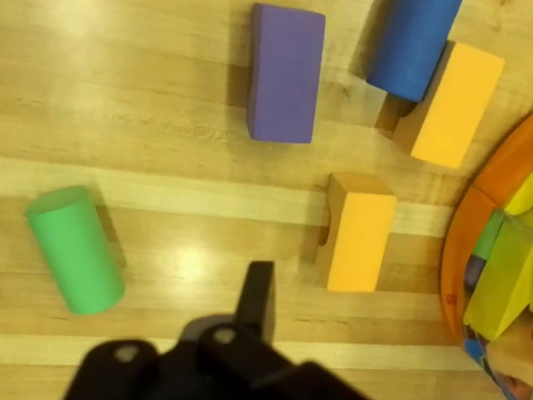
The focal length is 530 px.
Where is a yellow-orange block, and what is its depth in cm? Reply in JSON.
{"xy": [361, 197], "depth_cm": 35.1}
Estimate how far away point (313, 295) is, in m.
0.42
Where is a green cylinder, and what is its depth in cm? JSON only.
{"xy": [64, 221], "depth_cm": 31.6}
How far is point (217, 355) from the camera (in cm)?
10.7
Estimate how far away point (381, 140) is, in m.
0.38
